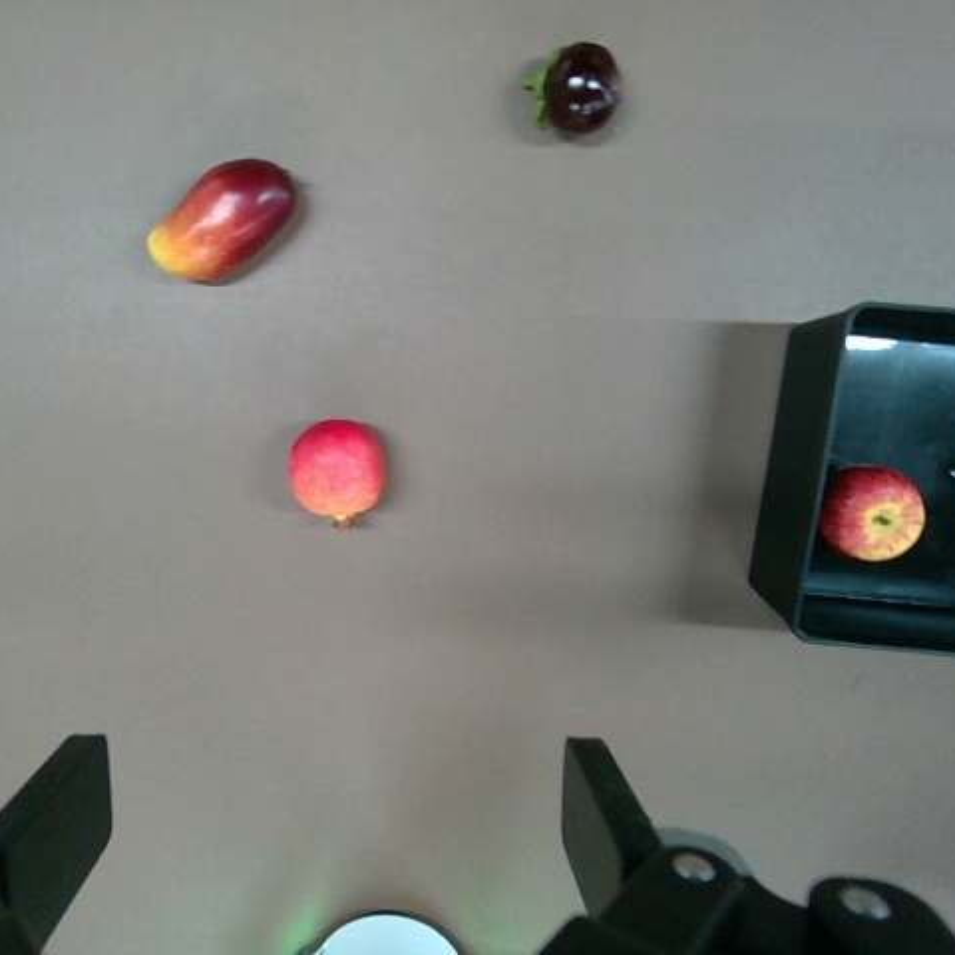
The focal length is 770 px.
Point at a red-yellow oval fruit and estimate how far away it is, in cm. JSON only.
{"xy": [221, 219], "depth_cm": 57.2}
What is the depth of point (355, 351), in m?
0.636
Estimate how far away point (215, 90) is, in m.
0.608
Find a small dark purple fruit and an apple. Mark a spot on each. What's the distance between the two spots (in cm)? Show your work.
Small dark purple fruit: pixel (581, 86), depth ≈ 54.7 cm
Apple: pixel (872, 514), depth ≈ 57.0 cm
Gap across the image ≈ 37.9 cm
Depth gap = 57.0 − 54.7 = 2.3 cm
Distance = √(gap across the image² + depth gap²) = √(37.9² + 2.3²) = 38.0 cm
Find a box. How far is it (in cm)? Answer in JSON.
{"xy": [786, 478], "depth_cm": 59.2}
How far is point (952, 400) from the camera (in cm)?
61.6
